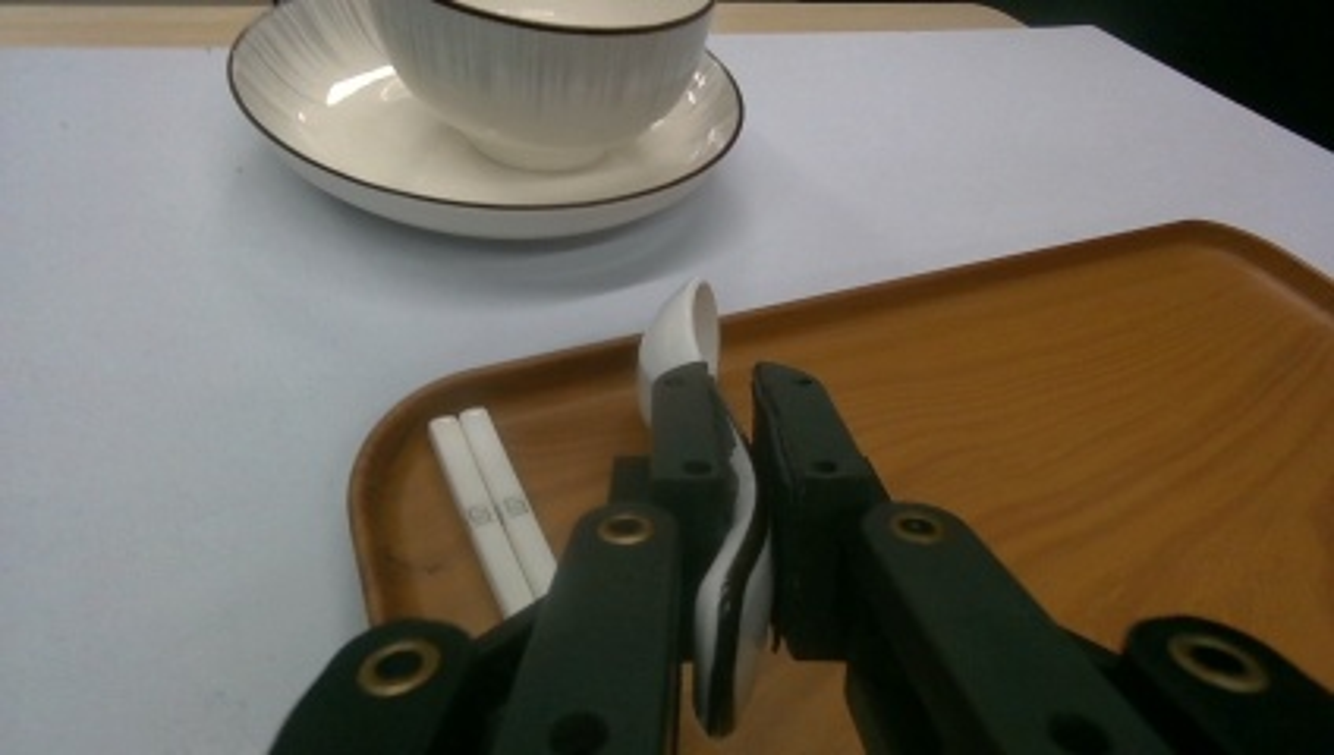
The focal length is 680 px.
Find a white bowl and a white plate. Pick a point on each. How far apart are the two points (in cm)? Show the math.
White bowl: pixel (552, 77), depth: about 19.8 cm
White plate: pixel (322, 95), depth: about 25.7 cm
Gap across the image: about 9.9 cm
Depth gap = 25.7 - 19.8 = 5.9 cm
Total distance = sqrt(gap across the image^2 + depth gap^2) = sqrt(9.9^2 + 5.9^2) = 11.5 cm
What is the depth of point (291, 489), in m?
0.157
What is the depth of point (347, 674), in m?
0.055
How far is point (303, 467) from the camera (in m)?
0.161
